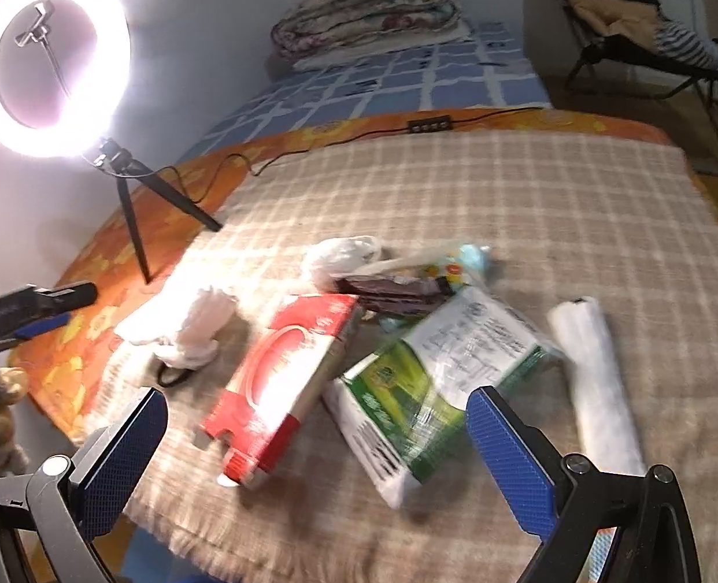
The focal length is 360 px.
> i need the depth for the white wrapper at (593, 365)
0.188m
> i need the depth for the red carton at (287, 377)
0.223m
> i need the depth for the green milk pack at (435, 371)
0.207m
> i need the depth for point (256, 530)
0.189m
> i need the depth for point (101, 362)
0.353m
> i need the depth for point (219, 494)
0.210m
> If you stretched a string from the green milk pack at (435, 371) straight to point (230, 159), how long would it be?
0.620m
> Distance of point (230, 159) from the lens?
0.649m
